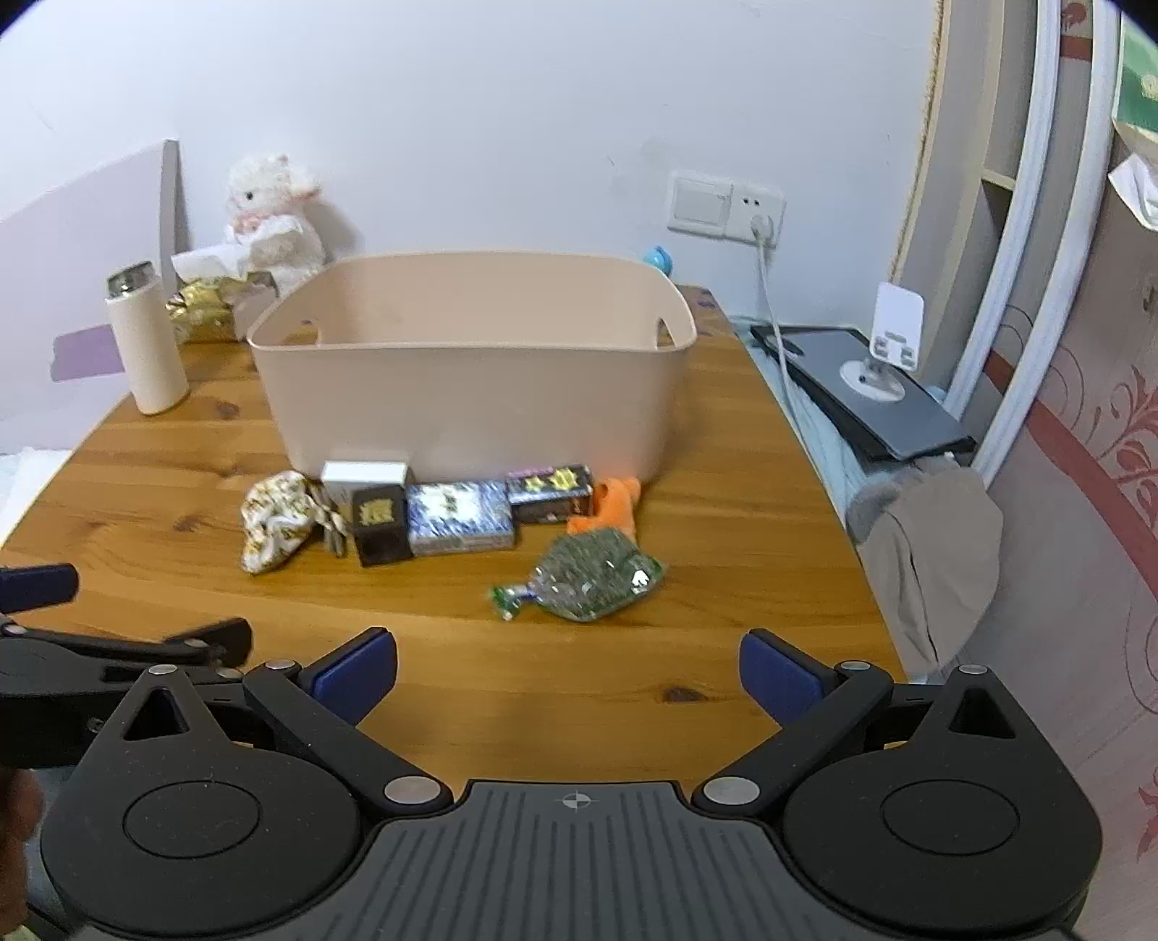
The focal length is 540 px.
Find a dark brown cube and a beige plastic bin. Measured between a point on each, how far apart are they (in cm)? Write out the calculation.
Dark brown cube: at (375, 507), depth ≈ 30.9 cm
Beige plastic bin: at (456, 364), depth ≈ 28.8 cm
Difference in the image plane ≈ 9.6 cm
Depth difference = 30.9 - 28.8 = 2.1 cm
Distance = sqrt(difference in the image plane^2 + depth difference^2) = sqrt(9.6^2 + 2.1^2) = 9.8 cm
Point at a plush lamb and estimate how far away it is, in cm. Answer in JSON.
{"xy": [271, 191], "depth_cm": 54.9}
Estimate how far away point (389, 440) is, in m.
0.33
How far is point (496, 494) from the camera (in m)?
0.34
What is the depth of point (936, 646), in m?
0.49
